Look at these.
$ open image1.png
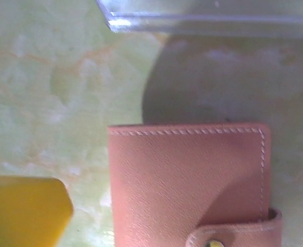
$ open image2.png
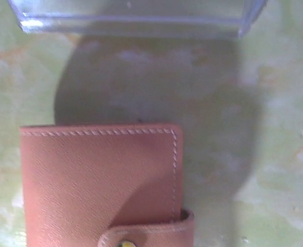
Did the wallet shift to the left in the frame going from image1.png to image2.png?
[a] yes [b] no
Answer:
a
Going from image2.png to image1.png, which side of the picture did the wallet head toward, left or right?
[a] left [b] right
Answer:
b
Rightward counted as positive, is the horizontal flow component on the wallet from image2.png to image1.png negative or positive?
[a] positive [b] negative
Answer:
a
